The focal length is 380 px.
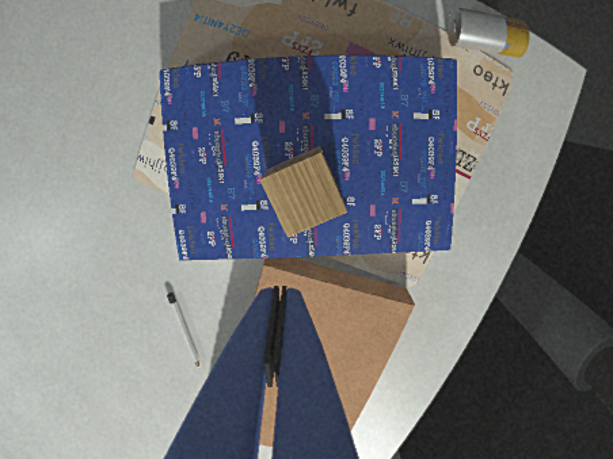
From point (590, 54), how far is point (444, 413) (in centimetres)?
141.4

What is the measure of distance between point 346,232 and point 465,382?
0.680m

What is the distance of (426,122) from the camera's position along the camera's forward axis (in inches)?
10.21

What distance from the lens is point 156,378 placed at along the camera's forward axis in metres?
0.376

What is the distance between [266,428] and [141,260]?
8.31 inches

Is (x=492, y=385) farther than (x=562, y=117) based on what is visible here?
Yes

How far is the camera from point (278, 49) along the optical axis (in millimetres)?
275

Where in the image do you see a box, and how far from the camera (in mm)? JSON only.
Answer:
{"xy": [343, 326], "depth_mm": 314}

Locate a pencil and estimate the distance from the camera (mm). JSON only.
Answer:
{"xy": [183, 328], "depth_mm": 347}

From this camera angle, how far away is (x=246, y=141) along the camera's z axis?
26.6cm

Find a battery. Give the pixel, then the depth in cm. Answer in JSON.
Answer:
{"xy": [487, 33], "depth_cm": 23.6}

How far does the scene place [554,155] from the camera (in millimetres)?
296

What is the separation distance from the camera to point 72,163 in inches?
11.97

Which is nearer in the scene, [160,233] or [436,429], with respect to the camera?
[160,233]

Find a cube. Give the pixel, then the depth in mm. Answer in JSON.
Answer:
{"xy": [303, 191], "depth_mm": 234}

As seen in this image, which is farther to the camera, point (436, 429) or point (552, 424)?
point (436, 429)

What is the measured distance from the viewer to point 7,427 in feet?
1.419

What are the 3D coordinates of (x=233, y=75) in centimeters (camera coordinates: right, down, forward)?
(-5.3, -11.0, 25.1)

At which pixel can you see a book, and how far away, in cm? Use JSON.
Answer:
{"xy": [297, 113], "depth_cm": 25.9}

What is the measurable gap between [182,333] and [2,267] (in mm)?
241

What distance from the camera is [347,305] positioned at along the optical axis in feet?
1.008

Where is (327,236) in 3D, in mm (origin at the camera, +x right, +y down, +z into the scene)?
(16, 5, 287)
